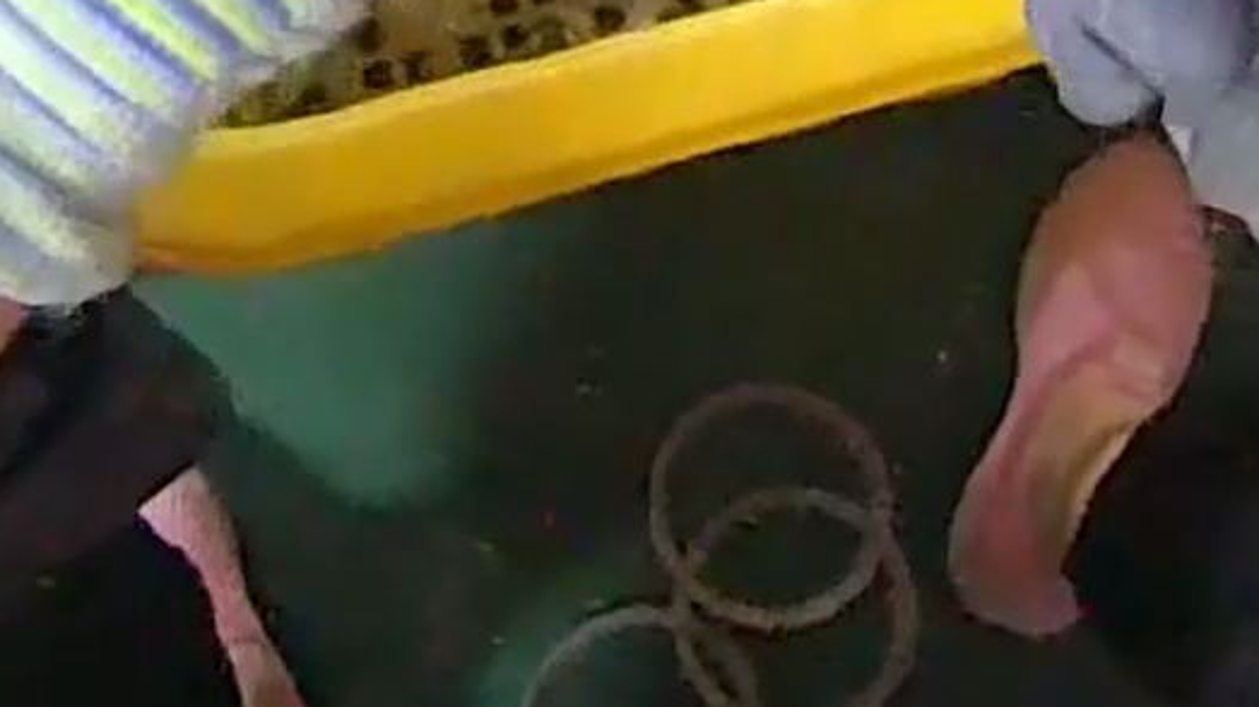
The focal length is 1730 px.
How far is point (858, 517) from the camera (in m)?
0.797
